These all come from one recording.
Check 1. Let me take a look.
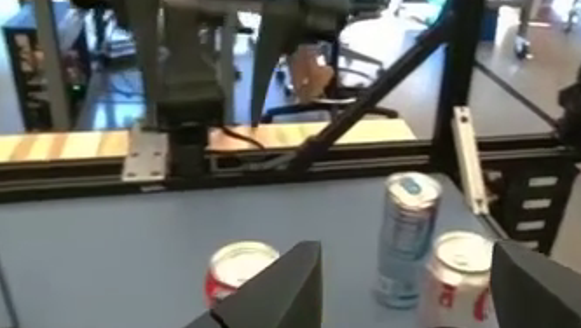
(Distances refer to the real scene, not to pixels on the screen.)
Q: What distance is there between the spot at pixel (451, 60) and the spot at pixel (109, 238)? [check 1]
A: 48.8 centimetres or so.
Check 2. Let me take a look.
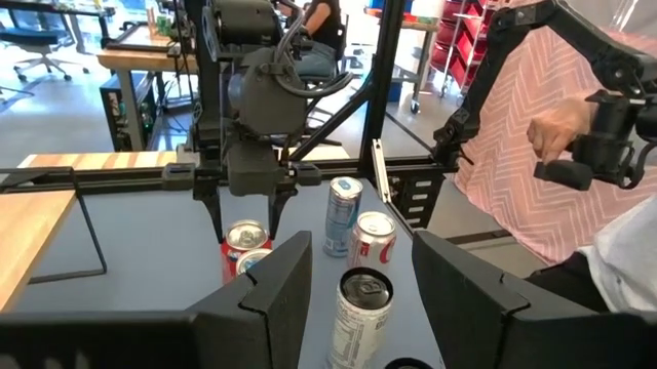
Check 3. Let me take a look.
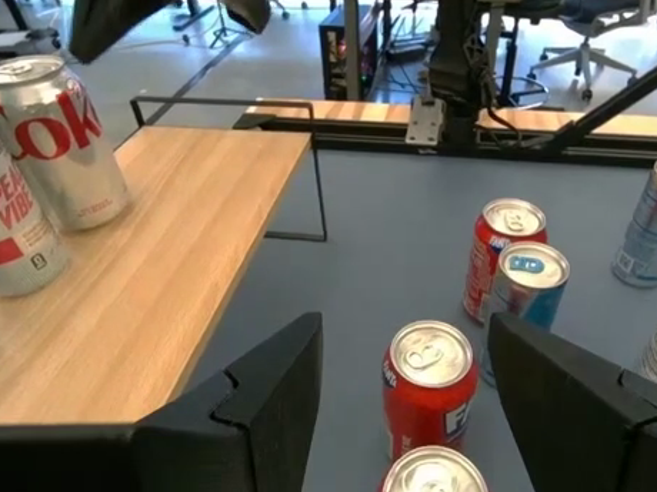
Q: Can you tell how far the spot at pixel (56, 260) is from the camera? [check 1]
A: Its depth is about 64.7 centimetres.
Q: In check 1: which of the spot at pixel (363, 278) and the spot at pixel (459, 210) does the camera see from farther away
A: It would be the spot at pixel (459, 210).
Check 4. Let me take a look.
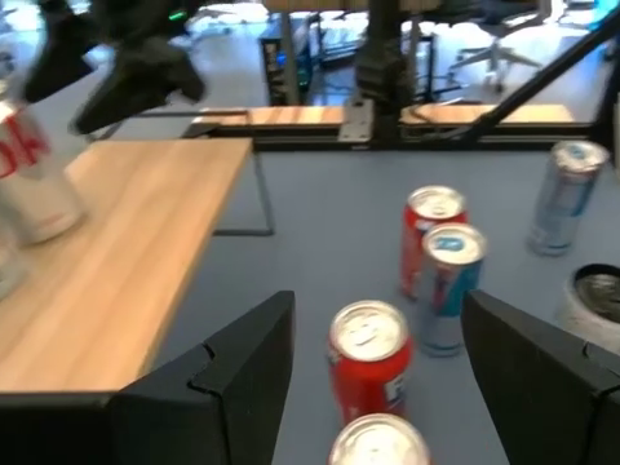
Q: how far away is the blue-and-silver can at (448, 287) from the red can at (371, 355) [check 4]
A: That's roughly 10.7 centimetres.
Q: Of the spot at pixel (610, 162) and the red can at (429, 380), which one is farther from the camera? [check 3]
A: The spot at pixel (610, 162) is the more distant one.
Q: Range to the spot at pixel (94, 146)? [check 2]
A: That's 249.4 centimetres.
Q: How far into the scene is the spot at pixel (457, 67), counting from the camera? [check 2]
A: The spot at pixel (457, 67) sits about 427.4 centimetres away.
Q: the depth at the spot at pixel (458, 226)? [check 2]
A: Roughly 221.9 centimetres from the viewpoint.
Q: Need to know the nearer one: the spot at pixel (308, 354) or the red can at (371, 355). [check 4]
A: The closer one is the red can at (371, 355).
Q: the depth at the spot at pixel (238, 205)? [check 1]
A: 74.8 centimetres from the camera.
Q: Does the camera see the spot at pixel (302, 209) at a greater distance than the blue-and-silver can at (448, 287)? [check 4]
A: yes
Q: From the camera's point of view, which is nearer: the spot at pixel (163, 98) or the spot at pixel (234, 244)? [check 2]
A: The spot at pixel (234, 244) is closer to the camera.
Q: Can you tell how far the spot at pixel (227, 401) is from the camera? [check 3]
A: I'd say 6.5 centimetres.
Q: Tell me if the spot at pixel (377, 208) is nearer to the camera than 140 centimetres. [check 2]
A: yes
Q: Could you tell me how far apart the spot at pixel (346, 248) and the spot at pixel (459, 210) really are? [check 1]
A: Straight line: 18.2 centimetres.
